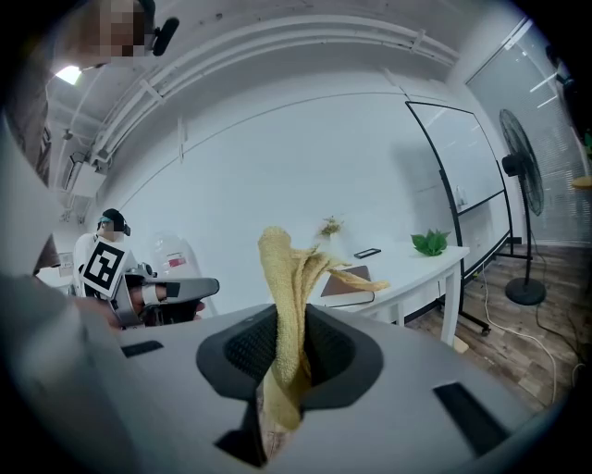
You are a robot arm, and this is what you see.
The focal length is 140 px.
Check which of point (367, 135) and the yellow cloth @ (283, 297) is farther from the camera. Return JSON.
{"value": "point (367, 135)"}
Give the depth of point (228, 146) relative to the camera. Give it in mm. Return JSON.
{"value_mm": 1048}
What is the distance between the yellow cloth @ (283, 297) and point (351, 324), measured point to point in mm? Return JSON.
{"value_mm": 49}
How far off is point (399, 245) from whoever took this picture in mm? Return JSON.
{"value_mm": 809}
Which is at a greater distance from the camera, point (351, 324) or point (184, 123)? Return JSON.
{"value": "point (184, 123)"}
